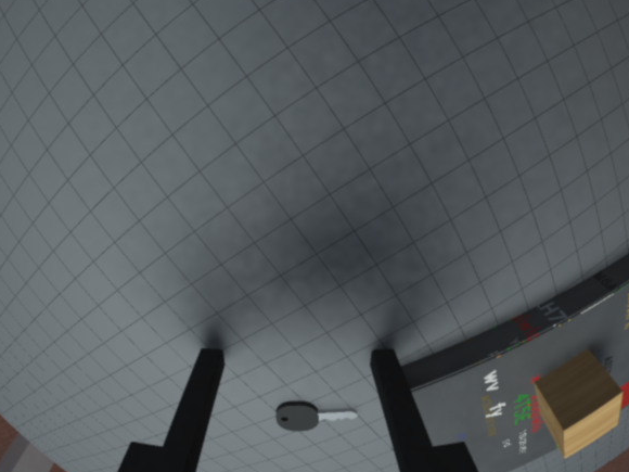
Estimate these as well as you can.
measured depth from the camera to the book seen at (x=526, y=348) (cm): 14
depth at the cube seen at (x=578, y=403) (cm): 13
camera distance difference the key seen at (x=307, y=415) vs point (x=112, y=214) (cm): 4
